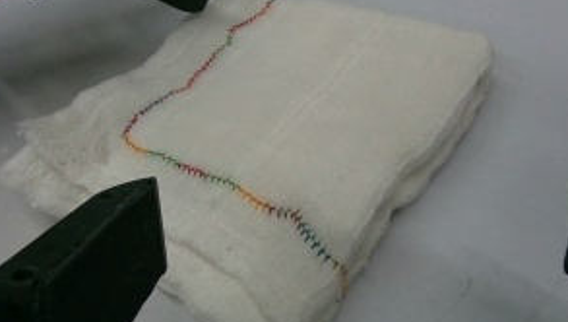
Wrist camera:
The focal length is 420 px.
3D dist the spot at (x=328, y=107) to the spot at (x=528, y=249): 8.1 centimetres
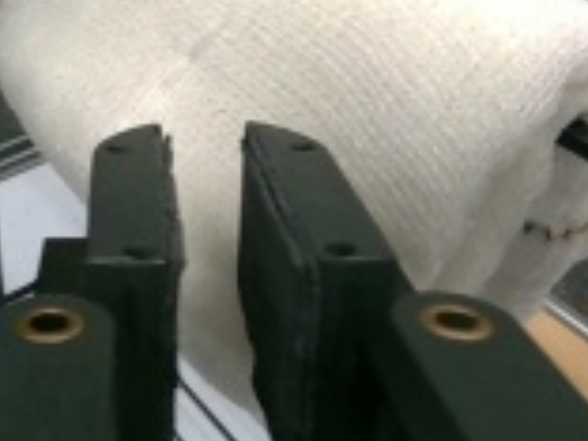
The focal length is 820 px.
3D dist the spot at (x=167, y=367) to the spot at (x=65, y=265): 1.7 centimetres
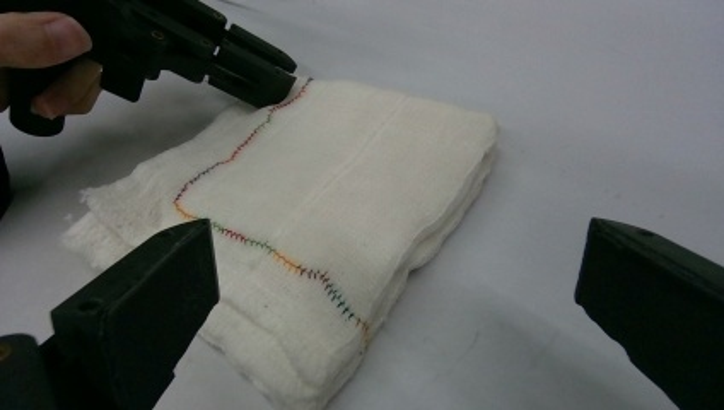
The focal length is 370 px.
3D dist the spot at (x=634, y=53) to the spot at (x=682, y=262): 17.1 centimetres
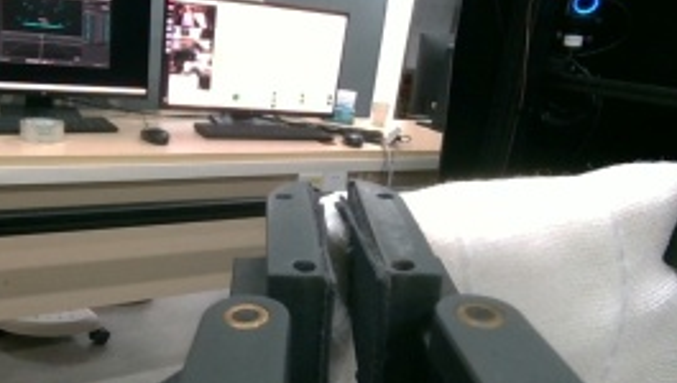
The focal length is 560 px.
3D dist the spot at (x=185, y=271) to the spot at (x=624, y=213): 146.8 centimetres
